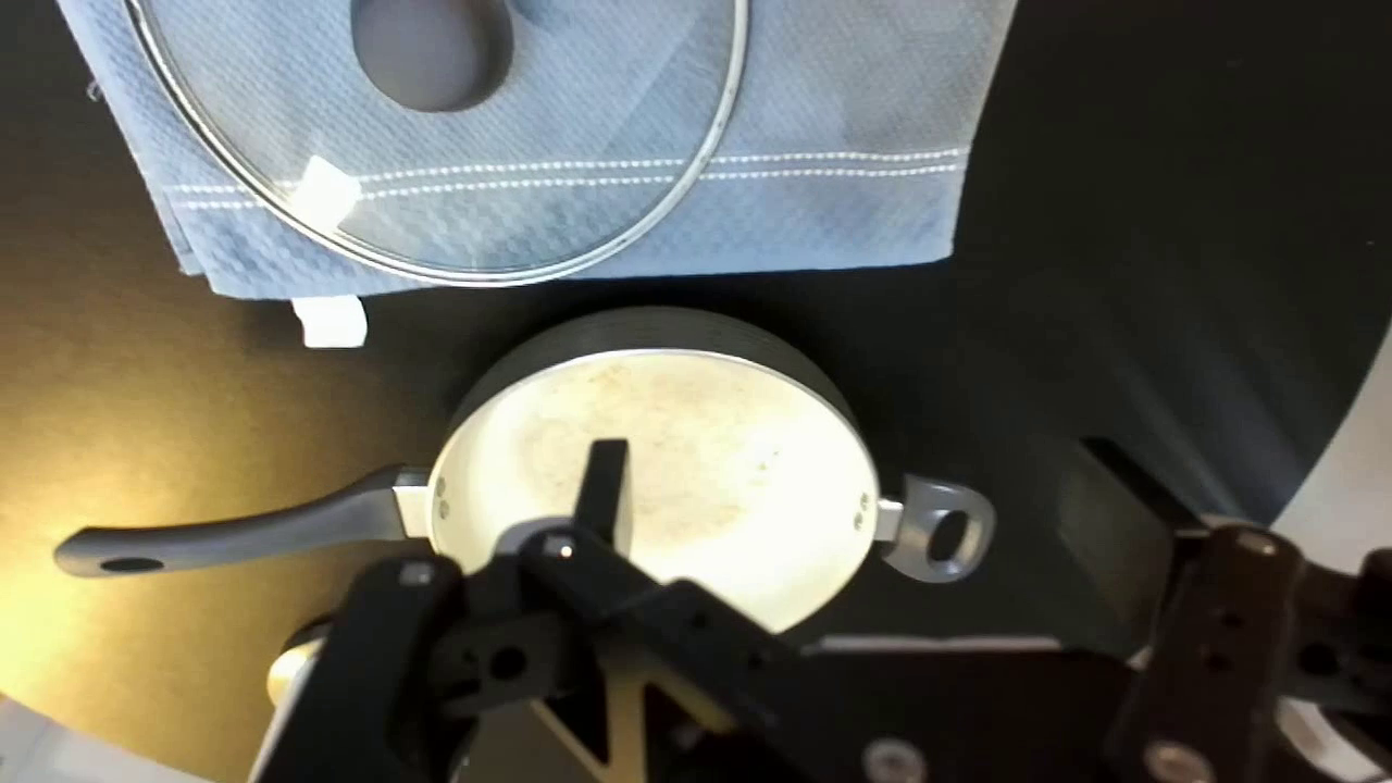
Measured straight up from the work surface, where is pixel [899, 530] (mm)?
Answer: Approximately 64 millimetres.
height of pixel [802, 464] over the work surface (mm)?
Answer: Approximately 15 millimetres.
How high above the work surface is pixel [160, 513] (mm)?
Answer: Approximately 0 millimetres.
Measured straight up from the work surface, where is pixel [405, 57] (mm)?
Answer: Approximately 63 millimetres.
